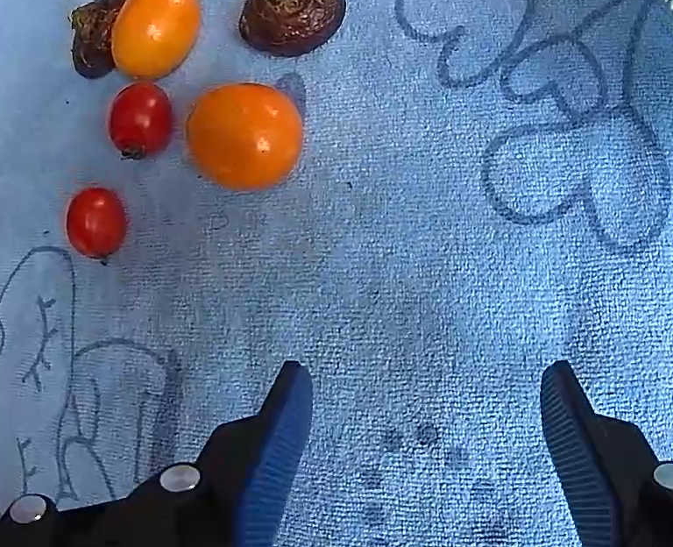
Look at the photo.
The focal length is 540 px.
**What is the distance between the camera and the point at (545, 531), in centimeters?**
It's roughly 13.9 centimeters from the lens.

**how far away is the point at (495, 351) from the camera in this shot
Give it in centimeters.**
It's roughly 15.6 centimeters from the lens.

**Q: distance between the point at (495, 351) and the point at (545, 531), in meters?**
Looks like 0.059 meters.

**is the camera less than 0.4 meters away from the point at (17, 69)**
yes

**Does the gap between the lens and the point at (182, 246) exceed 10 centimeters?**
yes

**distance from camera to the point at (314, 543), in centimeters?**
I'd say 15.9 centimeters.

